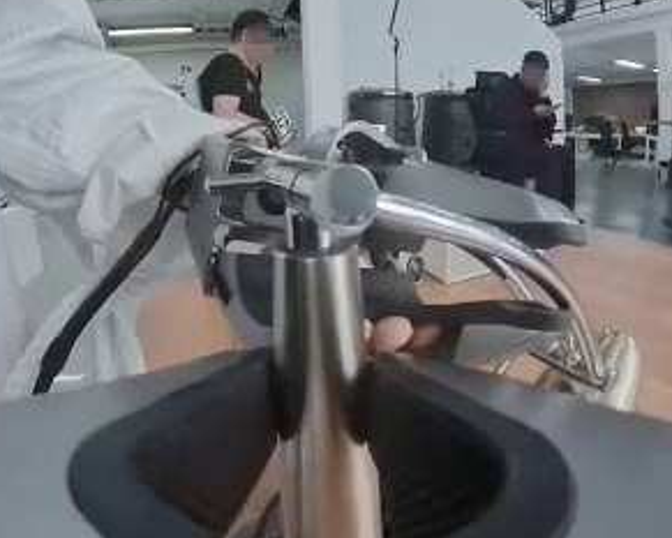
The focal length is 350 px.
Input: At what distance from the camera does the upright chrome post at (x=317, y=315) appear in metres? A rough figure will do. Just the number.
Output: 0.1
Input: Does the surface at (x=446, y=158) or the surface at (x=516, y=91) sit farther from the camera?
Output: surface at (x=446, y=158)
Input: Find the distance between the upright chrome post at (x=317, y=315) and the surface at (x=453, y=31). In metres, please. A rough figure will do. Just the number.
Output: 4.1
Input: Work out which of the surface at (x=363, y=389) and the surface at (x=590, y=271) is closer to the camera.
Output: surface at (x=363, y=389)
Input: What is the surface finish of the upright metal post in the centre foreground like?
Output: Smooth and shiny
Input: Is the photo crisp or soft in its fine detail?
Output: The photo is soft and slightly blurry, with little fine detail.
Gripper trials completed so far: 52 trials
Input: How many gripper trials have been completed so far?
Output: So far, 52 trials have been completed.
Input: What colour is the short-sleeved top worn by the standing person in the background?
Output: Black
